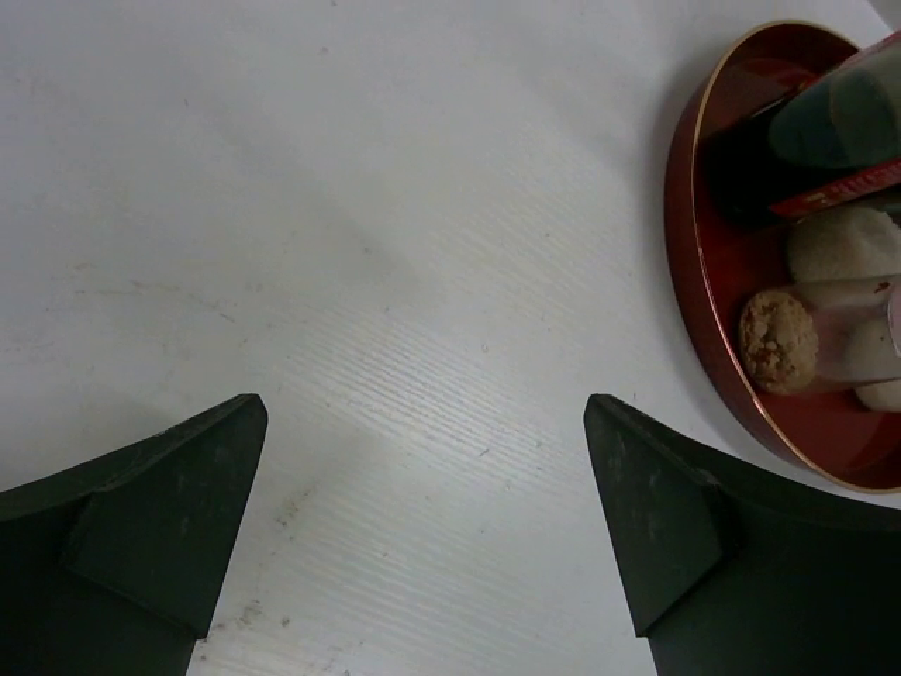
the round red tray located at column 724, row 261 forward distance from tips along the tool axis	15.8 centimeters
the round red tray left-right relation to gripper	right
